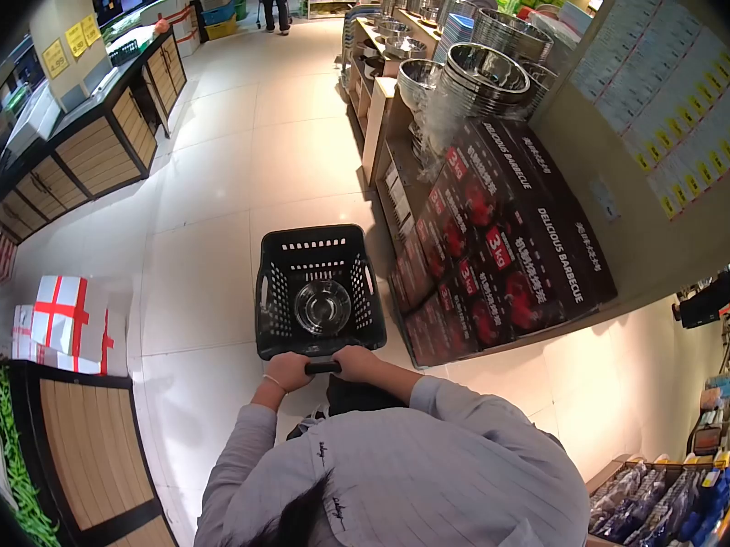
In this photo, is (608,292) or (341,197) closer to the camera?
(608,292)

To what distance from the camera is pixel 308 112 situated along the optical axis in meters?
1.924

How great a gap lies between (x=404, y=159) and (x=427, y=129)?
1.662ft

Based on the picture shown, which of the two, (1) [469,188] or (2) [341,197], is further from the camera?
(2) [341,197]

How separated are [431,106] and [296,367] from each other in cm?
76.8

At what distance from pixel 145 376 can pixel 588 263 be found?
1925 millimetres

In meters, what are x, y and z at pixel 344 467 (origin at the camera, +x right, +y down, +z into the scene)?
(-0.023, 0.200, 0.240)

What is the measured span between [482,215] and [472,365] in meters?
1.134

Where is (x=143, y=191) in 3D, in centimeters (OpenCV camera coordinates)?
(-170.4, -63.6, 160.3)

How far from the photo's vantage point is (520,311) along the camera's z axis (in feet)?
1.710

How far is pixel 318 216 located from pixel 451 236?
104.7cm

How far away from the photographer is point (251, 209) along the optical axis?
5.265 ft

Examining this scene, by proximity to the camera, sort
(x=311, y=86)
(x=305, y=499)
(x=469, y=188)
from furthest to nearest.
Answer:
1. (x=311, y=86)
2. (x=469, y=188)
3. (x=305, y=499)

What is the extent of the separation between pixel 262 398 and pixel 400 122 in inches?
47.41

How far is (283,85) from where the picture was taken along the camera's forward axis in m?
1.930

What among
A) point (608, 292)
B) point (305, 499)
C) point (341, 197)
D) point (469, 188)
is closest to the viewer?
point (305, 499)

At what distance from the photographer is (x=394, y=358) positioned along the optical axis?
1.379 metres

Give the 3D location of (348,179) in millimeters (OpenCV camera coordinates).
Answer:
(-106, -613, 1763)

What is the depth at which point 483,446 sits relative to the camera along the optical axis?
21.3 cm

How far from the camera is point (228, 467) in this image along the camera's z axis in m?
0.309

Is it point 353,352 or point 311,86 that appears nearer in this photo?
point 353,352

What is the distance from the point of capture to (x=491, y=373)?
144.4 cm

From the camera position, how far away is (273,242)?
3.419 feet
